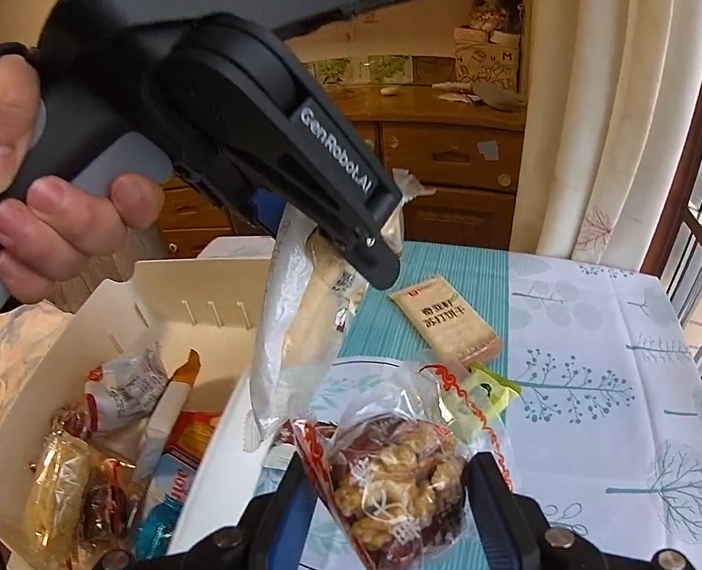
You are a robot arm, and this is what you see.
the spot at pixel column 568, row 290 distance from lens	41 centimetres.
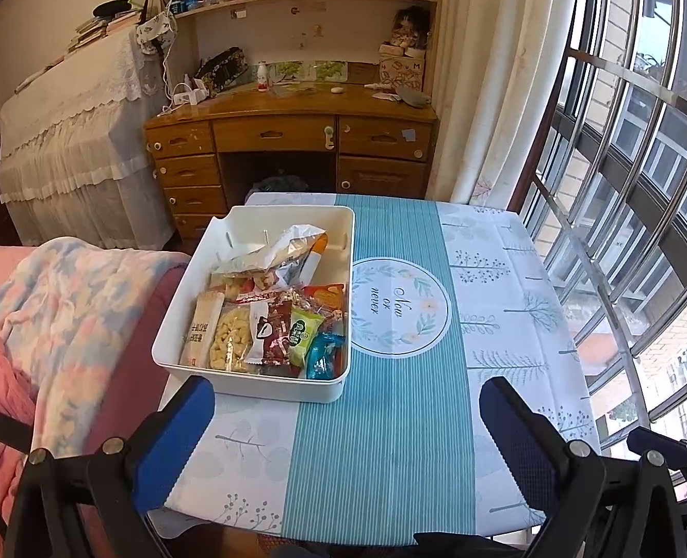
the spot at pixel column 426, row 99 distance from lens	106 centimetres.
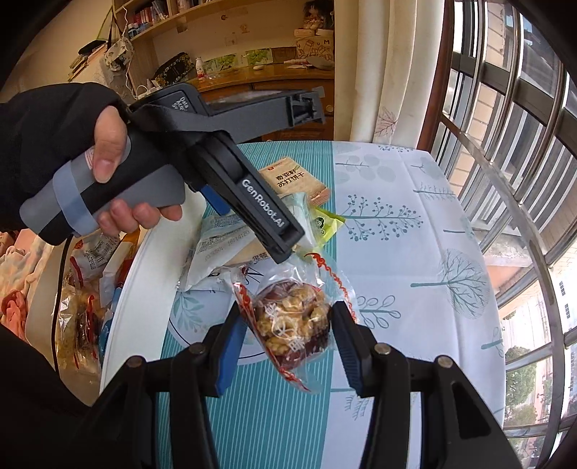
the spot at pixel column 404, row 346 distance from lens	18 centimetres.
